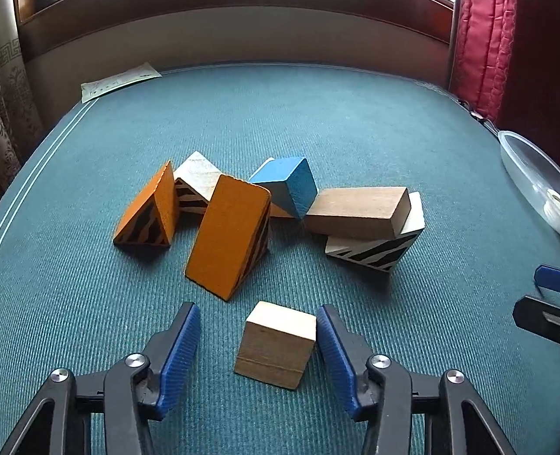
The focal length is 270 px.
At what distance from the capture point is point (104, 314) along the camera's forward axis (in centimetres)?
11.7

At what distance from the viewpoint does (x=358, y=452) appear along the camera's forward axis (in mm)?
84

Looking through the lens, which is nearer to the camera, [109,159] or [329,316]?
[329,316]

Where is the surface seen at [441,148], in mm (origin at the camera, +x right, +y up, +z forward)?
(198, 96, 274)

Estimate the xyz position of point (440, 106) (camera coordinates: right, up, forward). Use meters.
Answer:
(0.302, 0.225, 0.398)

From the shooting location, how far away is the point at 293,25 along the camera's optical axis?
44.8 cm

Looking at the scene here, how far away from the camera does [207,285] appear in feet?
0.438

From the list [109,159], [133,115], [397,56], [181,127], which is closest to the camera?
[109,159]

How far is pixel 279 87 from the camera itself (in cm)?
34.4

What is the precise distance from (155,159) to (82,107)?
0.846ft

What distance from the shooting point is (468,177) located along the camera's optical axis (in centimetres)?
24.0

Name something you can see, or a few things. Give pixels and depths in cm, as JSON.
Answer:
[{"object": "smaller orange striped wedge", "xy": [147, 213], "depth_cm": 12.9}, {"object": "brown block", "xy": [359, 211], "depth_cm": 13.5}, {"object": "plain wooden cube", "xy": [277, 343], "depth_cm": 10.0}, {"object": "white striped block", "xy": [195, 187], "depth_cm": 15.6}, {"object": "tilted blue cube", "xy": [289, 187], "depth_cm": 14.4}, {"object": "green counter", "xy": [343, 126], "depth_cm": 27.5}]

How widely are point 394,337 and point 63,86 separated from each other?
28.56 inches

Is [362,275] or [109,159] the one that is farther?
[109,159]

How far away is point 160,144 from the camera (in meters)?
0.229

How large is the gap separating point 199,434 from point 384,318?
10.8 cm

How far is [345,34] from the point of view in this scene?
0.472 metres

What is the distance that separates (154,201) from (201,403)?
0.099 metres
